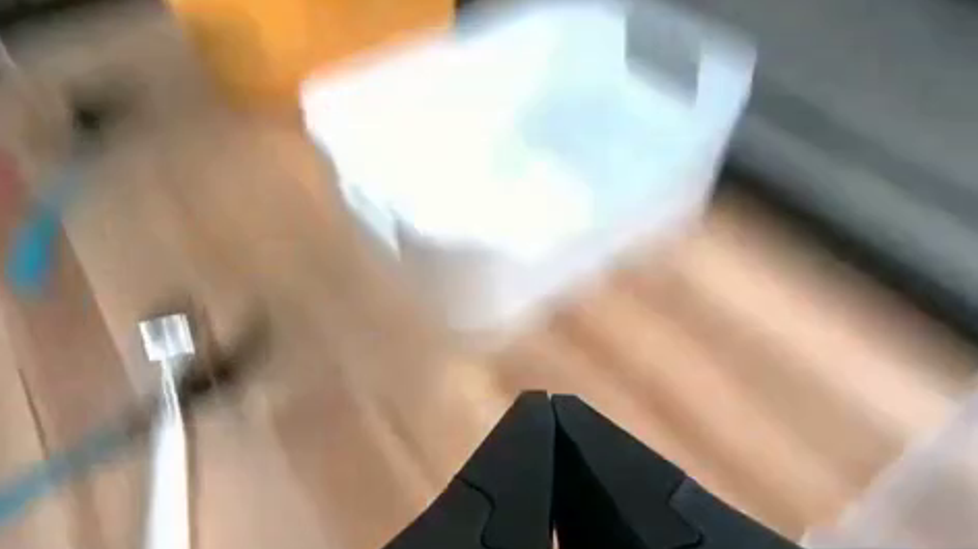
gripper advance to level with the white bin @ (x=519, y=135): 12.9 inches.
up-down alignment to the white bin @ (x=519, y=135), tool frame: 0.3 inches up.
